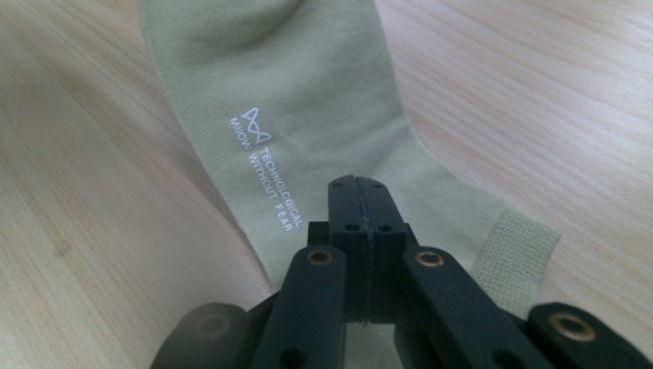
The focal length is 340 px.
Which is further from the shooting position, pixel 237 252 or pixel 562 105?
pixel 562 105

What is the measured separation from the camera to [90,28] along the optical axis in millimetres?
181

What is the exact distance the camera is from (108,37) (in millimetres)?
177

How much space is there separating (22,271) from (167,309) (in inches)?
2.20

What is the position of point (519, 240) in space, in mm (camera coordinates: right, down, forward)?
(67, 19, 114)

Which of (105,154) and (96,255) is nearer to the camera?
(96,255)

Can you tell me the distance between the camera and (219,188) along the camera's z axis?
0.396ft

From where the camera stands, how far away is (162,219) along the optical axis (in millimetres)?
127

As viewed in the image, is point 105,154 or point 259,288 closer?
point 259,288

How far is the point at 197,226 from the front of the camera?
125 millimetres

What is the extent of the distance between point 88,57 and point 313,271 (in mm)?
180

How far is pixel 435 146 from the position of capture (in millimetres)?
142

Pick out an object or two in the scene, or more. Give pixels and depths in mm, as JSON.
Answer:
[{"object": "light green sock", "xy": [308, 99], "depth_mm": 135}, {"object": "white lettering", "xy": [265, 168], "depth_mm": 119}]

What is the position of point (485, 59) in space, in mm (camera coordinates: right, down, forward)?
(81, -64, 168)

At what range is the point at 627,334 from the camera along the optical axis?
4.23 inches

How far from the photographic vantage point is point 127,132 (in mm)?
146

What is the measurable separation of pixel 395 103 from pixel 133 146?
0.370 feet

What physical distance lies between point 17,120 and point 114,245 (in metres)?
0.09
